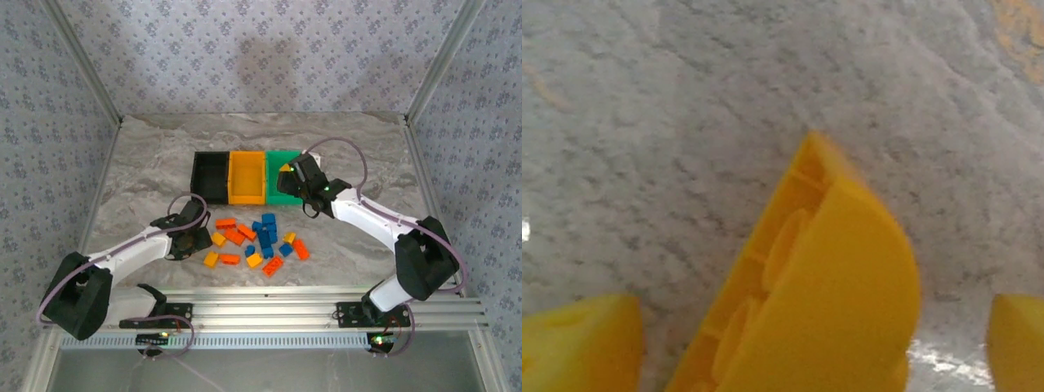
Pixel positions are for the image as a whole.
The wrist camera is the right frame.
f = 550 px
(1) Give the distance from the end effector fingertips to the yellow brick at (x=814, y=300).
A. 40 mm
B. 26 mm
Solution: B. 26 mm
